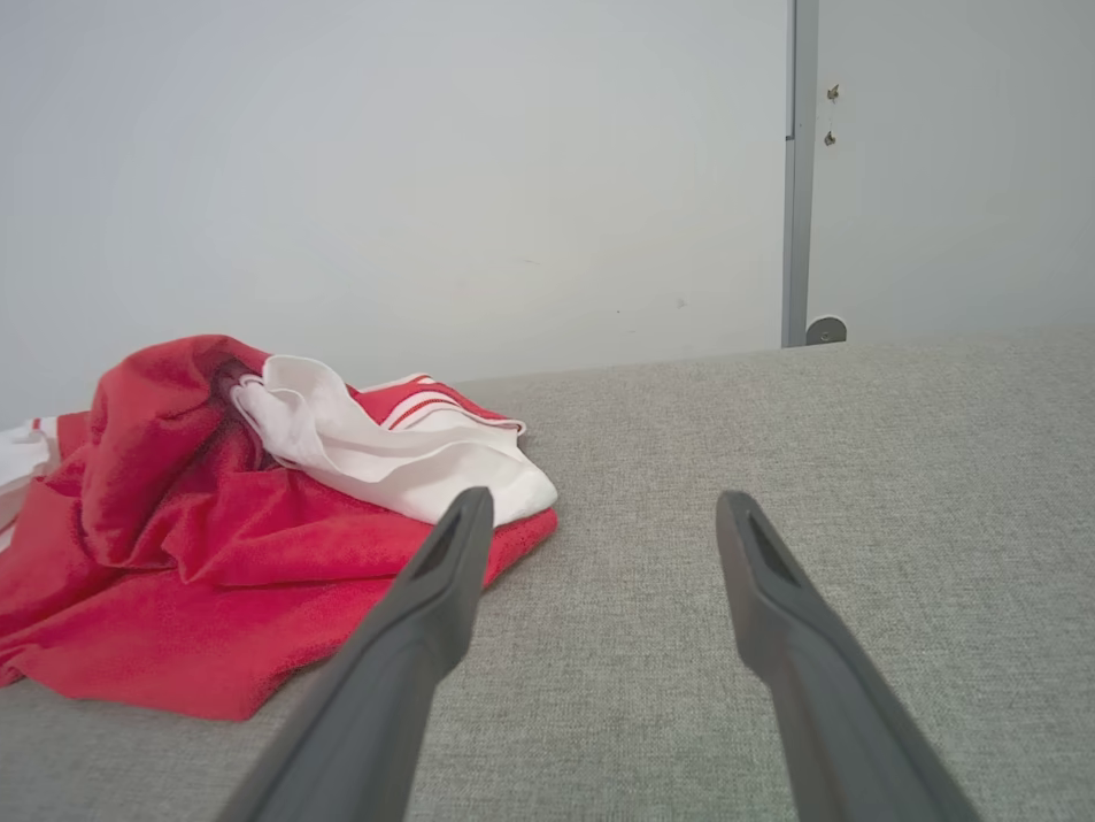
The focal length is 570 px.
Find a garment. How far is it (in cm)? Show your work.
Pixel: (185, 568)
Edge pixels: (186, 714), (241, 342)
Size in pixels = sqrt((241 - 186)**2 + (714 - 342)**2) = 376 px
Actual size ~ 14.1 cm
Depth = focal length * actual size / size in pixels = 570 * 14.1 / 376 = 21.4 cm
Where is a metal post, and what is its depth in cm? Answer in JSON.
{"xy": [796, 166], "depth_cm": 54.8}
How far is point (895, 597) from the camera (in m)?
0.189
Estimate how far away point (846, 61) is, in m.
0.532
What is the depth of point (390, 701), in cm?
6.9
